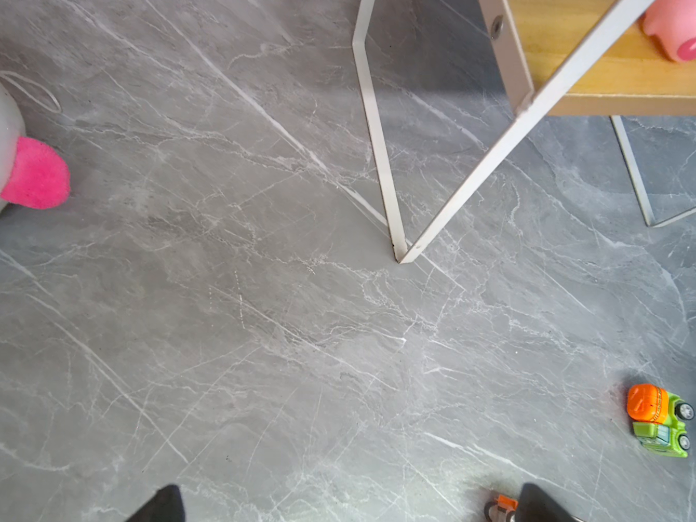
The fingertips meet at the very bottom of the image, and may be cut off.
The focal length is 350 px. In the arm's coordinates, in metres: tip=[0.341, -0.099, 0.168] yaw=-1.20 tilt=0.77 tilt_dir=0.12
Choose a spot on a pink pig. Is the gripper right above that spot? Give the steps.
Pink pig: at (687, 24)
Spot straight below the gripper: (302, 447)
Offset right in the picture ~ 0.137 m
Offset up in the picture ~ 0.167 m
Picture right, in the arm's axes = (cos(yaw), sin(yaw)) = (cos(-1.20), sin(-1.20)) = (0.362, -0.932)
Picture up, in the arm's axes = (-sin(yaw), cos(yaw)) = (0.932, 0.362)
Move = offset right * picture right + offset up * picture up = 0.137 * (0.362, -0.932) + 0.167 * (0.932, 0.362) = (0.205, -0.067) m
Target = tip + move = (0.341, -0.099) + (0.205, -0.067) = (0.546, -0.166) m
Length of the move = sqrt(0.205**2 + (-0.067)**2) = 0.216 m
Lined up (within 0.02 m)? 0.216 >= 0.02, so no
